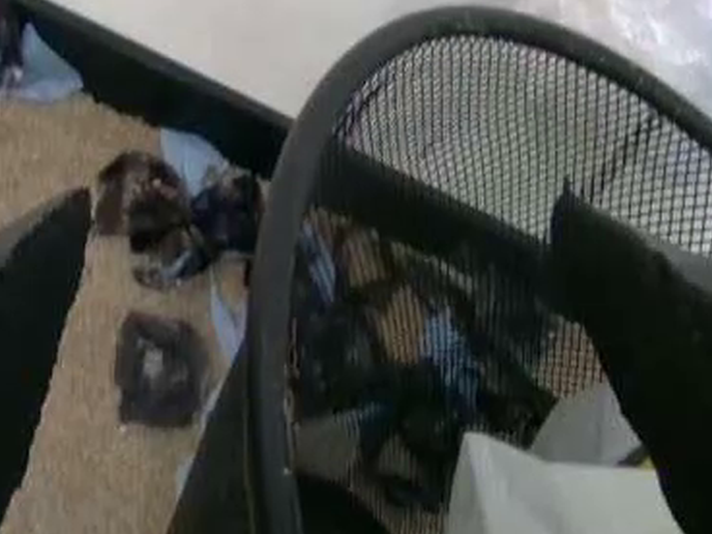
**Question:** Report the depth value at point (635, 20). Report lengths in centimetres.
**Answer:** Somewhere near 30 centimeters.

**Question:** Compute the depth of point (459, 407) in camera coordinates. Report lengths in centimetres.
**Answer:** 48 centimeters or so.

**Question:** Point (676, 447) or point (389, 469): which one is farther away from the camera?
**Answer:** The farther one is point (389, 469).

**Question:** Work out how far point (155, 194) is from the camera's viewpoint. Report lengths in centimetres.
**Answer:** Roughly 43 centimeters from the viewpoint.

**Question:** What's the z-distance of point (366, 484) from the camera? Report lengths in centimetres.
**Answer:** It's roughly 43 centimeters from the lens.

**Question:** Is point (362, 335) less than 100 centimeters out from the lens? Write 1 for yes and 0 for no.
**Answer:** 1

**Question:** Measure point (459, 407) to point (362, 335), straight line. Report lengths in centimetres.
**Answer:** Looks like 8 centimeters.

